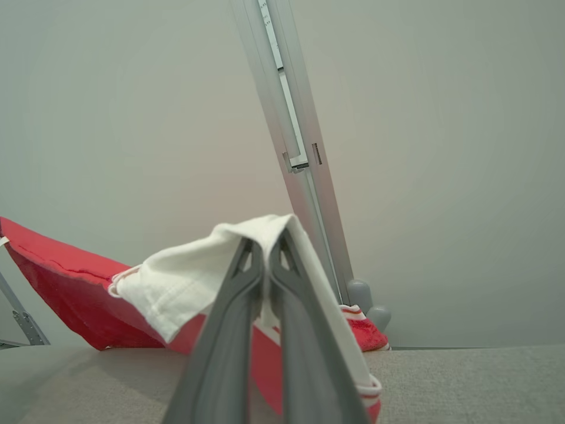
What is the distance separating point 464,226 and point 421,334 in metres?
0.19

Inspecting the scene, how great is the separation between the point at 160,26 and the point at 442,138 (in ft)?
1.42

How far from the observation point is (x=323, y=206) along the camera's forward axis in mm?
450

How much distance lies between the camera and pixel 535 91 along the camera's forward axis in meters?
0.34

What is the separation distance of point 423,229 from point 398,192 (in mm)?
63

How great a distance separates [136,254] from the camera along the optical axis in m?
0.59

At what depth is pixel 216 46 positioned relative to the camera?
1.354 ft

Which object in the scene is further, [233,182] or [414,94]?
[233,182]

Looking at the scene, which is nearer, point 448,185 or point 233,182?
point 448,185

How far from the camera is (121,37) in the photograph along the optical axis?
43.8 cm

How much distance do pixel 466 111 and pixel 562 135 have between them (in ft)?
0.35

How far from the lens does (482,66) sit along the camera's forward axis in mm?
346

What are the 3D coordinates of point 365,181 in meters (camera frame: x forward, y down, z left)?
(0.424, -0.044, -0.116)

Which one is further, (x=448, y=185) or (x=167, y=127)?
(x=167, y=127)

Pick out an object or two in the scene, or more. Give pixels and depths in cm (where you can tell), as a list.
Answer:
- garment (68, 282)
- grey woven tabletop (497, 383): 19.1 cm

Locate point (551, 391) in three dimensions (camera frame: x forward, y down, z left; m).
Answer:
(0.174, 0.105, -0.158)

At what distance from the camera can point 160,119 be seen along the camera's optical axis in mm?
472

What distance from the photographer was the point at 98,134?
51.2 cm
